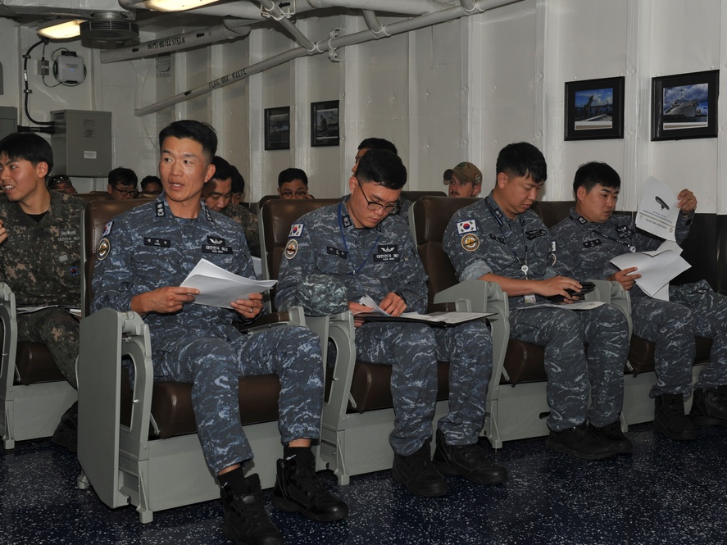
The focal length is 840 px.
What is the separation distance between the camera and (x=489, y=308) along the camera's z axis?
3.53 metres

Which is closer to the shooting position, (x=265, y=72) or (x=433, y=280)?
(x=433, y=280)

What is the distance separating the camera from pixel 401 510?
2.85m

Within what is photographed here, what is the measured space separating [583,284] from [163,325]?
1.93 m

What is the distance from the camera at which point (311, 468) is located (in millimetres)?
2770

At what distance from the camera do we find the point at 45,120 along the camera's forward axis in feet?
30.5

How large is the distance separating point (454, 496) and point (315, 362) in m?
0.75

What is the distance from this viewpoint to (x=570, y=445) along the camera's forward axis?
355 centimetres

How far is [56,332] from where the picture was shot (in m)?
3.38

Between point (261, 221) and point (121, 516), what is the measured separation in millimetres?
1457

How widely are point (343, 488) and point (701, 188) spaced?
2831 mm

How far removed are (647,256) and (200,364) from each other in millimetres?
2363

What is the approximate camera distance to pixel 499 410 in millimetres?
3649

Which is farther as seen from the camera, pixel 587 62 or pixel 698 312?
pixel 587 62

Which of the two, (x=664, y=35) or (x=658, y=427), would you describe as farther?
(x=664, y=35)

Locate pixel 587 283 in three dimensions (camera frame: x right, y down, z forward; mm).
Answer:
(1025, 49, 3854)

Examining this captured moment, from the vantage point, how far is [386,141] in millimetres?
4816

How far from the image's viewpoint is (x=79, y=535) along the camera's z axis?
2573mm

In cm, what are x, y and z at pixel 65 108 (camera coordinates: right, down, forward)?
(-332, -183, 941)

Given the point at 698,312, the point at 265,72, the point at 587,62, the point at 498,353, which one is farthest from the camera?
the point at 265,72

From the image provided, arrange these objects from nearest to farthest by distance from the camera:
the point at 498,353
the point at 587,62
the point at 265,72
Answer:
the point at 498,353, the point at 587,62, the point at 265,72

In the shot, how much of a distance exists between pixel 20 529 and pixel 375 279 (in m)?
1.54

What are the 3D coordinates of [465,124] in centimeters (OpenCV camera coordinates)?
(75, -108, 615)
